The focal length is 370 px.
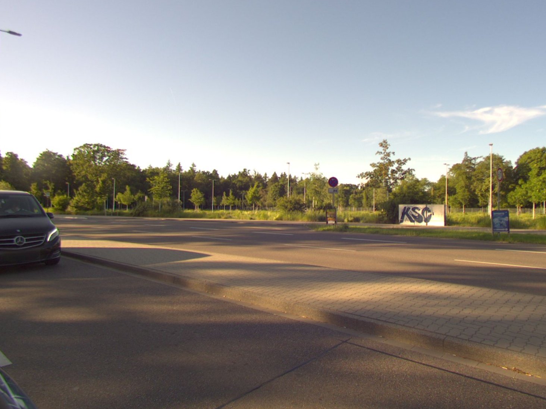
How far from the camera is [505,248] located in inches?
462

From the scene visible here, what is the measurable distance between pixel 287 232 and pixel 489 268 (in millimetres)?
13221

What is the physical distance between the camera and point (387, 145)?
2774 cm

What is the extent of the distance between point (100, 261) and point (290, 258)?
4711mm

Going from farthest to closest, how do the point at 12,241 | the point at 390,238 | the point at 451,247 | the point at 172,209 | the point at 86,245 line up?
the point at 172,209
the point at 390,238
the point at 86,245
the point at 451,247
the point at 12,241

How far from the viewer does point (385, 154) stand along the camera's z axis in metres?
28.6

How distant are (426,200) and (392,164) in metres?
3.87

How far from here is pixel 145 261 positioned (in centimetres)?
891

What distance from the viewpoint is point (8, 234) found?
29.4 feet

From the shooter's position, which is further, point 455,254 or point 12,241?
point 455,254

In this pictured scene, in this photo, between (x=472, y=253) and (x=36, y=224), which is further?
(x=472, y=253)

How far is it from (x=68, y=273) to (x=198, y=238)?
852 centimetres

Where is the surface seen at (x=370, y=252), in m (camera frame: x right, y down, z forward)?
(2.98, 1.42, 11.14)

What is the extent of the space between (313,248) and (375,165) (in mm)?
18085

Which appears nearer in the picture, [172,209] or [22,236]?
[22,236]

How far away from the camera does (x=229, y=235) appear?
59.5 ft

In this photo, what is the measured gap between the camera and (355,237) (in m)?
17.3

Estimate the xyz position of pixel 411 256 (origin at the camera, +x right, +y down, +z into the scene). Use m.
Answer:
(3.90, 1.40, 10.20)

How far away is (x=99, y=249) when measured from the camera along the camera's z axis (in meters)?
11.8

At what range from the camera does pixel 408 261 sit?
9.01 m

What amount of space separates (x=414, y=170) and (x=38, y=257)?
82.7 feet

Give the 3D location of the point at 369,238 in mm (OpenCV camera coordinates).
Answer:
(4342, 1478, 16484)

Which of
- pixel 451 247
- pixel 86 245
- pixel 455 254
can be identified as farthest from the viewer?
pixel 86 245
